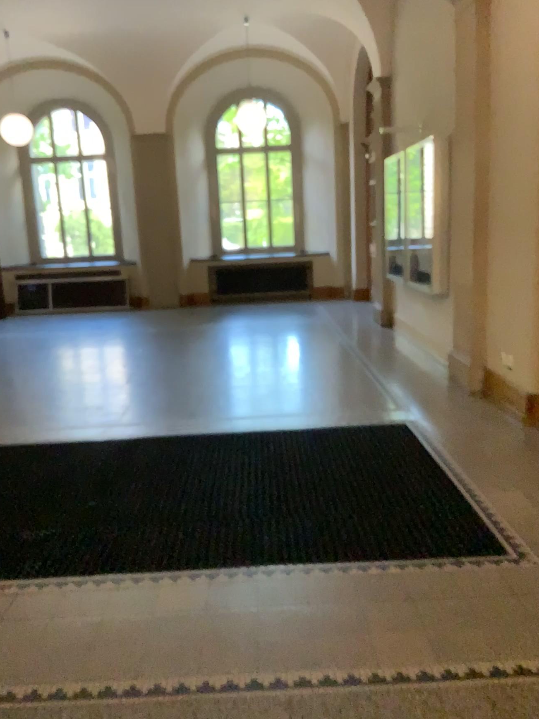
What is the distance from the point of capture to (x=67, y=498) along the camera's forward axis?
377cm

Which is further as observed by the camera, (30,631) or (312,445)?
(312,445)

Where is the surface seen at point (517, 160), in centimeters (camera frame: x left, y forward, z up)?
(-169, 459, 136)

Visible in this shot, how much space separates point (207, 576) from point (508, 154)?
11.8 ft

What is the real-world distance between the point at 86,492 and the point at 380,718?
7.65 feet

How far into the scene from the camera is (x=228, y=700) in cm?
209

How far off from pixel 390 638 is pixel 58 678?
1136 mm

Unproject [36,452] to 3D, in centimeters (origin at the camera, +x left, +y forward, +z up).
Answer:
(160, 457, -64)

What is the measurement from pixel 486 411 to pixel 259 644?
10.4 ft

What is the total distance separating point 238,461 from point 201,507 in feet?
2.49

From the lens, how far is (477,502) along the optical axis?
345 cm

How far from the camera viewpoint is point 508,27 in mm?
4698

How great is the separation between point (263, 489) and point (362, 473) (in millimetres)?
604

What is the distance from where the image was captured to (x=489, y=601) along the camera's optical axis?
259cm

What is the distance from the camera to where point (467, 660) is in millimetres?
2237

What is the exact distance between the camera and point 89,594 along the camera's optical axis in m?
2.74

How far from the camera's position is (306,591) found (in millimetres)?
2697

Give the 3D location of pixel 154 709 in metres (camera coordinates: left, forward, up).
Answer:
(0.35, 2.06, -1.07)

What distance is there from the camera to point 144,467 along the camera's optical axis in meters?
4.22
